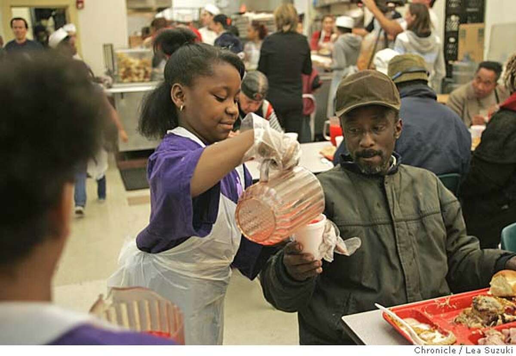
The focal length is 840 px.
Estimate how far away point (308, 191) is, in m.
2.146
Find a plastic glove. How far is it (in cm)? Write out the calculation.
Location: (270, 144)
Edges: (242, 120), (296, 165)
Apparent size = sqrt((296 - 242)^2 + (165 - 120)^2) = 70 px
True size: about 16.7 cm
Depth = focal length * true size / apparent size = 840 * 16.7 / 70 = 200.4 cm
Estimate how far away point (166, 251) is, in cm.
259.6
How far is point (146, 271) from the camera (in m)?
2.555
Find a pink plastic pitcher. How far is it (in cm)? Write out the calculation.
Location: (279, 205)
Edges: (239, 229), (317, 182)
Apparent size = sqrt((317 - 239)^2 + (229 - 182)^2) = 91 px
True size: about 23.1 cm
Depth = focal length * true size / apparent size = 840 * 23.1 / 91 = 213.2 cm
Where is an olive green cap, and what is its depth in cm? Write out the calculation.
Location: (366, 92)
Edges: (336, 95), (397, 89)
Apparent size = sqrt((397 - 336)^2 + (95 - 89)^2) = 61 px
True size: about 21.1 cm
Depth = focal length * true size / apparent size = 840 * 21.1 / 61 = 290.6 cm
